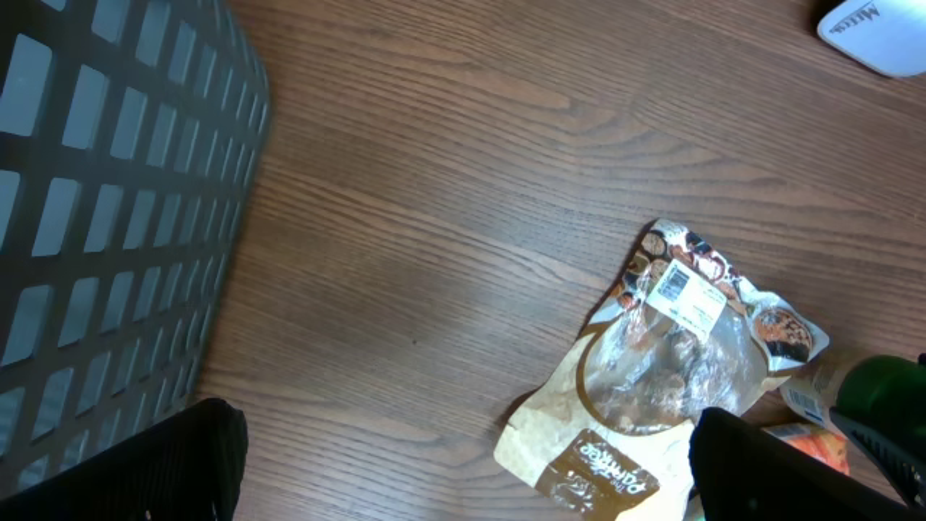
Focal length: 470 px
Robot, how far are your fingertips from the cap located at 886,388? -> 343 millimetres.
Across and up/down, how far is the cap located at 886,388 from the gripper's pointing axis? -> 271 millimetres to the right and 132 millimetres down.
